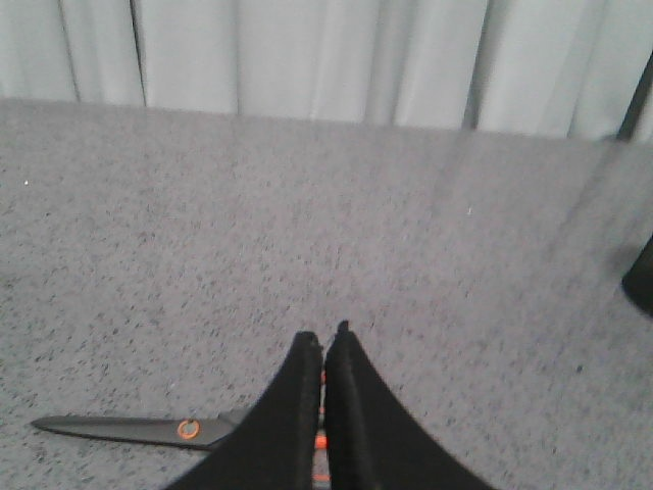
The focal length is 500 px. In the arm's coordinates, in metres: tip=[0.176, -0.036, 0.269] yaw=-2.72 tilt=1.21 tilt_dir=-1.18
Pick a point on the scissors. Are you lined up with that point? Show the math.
Scissors: pixel (134, 427)
Where the gripper would land, going straight down: below the image
Offset right in the image ≈ -0.082 m
Offset up in the image ≈ 0.065 m
Image right, in the arm's axes = (cos(yaw), sin(yaw)) = (cos(-2.72), sin(-2.72)) = (-0.912, -0.409)
Image up, in the arm's axes = (-sin(yaw), cos(yaw)) = (0.409, -0.912)
Move = offset right · image right + offset up · image up = -0.082 · (-0.912, -0.409) + 0.065 · (0.409, -0.912) = (0.101, -0.026) m
Target = tip + move = (0.176, -0.036) + (0.101, -0.026) = (0.277, -0.062) m
Distance to move = √(0.101² + (-0.026)²) = 0.104 m
Lined up (within 0.02 m)? 0.104 ≥ 0.02, so no
